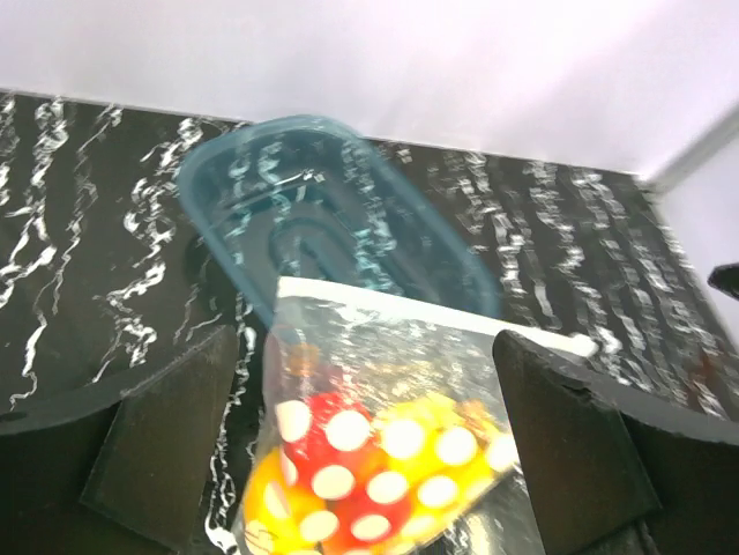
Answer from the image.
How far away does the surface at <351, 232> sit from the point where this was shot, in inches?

23.6 inches

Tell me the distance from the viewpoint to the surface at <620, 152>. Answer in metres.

0.837 metres

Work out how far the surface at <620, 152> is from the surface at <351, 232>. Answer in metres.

0.577 metres

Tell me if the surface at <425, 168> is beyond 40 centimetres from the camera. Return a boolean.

True

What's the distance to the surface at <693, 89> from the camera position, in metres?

0.726 metres

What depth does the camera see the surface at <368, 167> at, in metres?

0.579 metres

